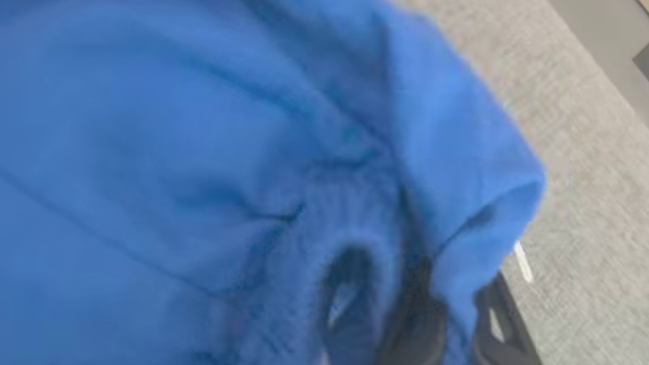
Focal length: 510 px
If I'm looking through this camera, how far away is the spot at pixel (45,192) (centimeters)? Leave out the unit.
11.9
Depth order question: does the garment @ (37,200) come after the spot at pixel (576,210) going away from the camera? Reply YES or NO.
NO
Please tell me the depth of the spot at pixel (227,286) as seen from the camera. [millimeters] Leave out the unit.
123
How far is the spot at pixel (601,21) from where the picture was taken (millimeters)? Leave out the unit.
631
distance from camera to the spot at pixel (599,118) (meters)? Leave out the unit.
0.175
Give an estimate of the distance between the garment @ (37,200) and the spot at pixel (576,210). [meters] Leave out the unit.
0.148
